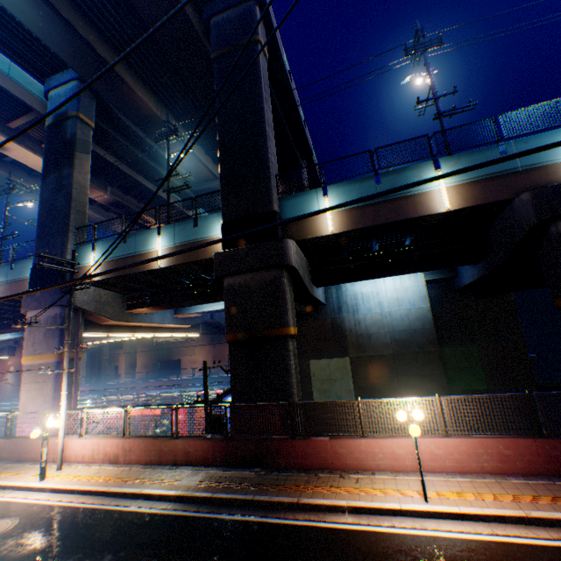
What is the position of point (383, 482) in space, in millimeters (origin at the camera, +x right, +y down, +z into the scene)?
(3130, 6140, 8523)

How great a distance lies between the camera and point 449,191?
12.4 meters

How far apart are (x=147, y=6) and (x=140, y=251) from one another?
46.8ft

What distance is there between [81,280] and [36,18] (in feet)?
78.6

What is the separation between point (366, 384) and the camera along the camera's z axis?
20.0 m

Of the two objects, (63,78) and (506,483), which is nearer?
(506,483)

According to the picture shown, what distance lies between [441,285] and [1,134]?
123 feet

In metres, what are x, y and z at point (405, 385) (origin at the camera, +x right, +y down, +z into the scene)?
(8.57, 7.19, 19.25)

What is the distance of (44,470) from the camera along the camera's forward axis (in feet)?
36.9

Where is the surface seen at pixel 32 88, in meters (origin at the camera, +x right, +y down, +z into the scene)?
(-19.88, -15.44, 22.52)

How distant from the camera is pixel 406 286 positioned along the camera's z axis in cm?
2038

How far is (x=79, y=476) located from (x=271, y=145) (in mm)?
17364

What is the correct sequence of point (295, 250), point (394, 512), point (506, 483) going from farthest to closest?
point (295, 250)
point (506, 483)
point (394, 512)

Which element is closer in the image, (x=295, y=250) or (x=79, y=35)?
(x=295, y=250)

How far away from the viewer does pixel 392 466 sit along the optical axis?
911 centimetres

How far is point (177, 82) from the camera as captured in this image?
2289cm

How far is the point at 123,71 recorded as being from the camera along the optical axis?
20531mm

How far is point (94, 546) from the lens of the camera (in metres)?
7.20

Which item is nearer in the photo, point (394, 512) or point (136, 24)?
point (394, 512)

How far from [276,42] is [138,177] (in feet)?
72.3

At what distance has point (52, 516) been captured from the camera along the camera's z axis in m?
8.81

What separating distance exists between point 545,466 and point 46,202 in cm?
2834

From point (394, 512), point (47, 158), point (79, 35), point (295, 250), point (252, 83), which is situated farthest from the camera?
point (47, 158)
